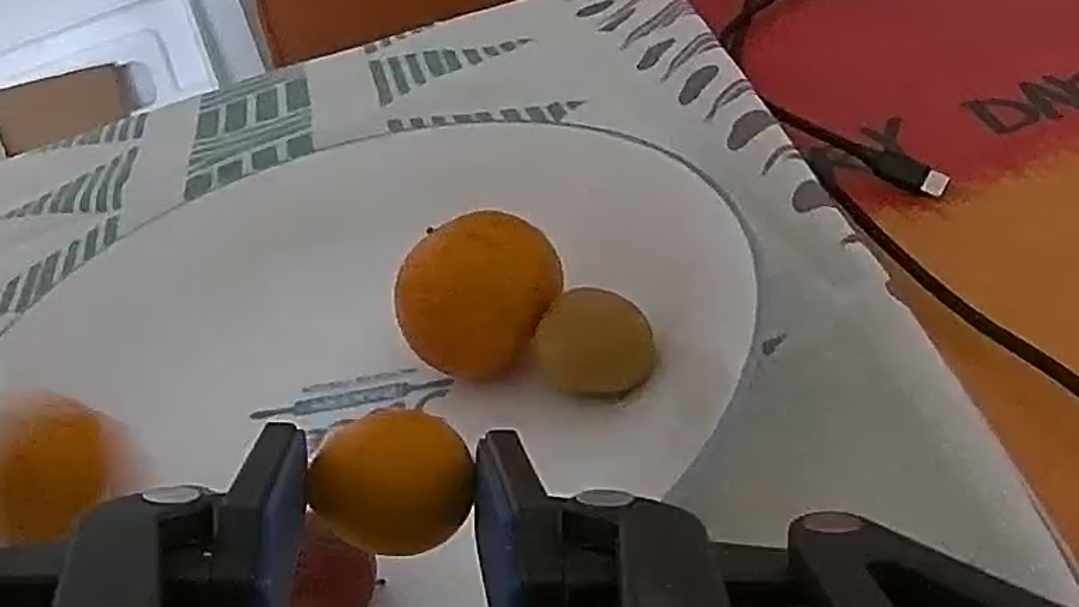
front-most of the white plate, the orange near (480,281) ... the orange
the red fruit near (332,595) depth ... 19.2 cm
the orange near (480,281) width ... 3.4 cm
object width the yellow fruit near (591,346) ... 2.7 cm
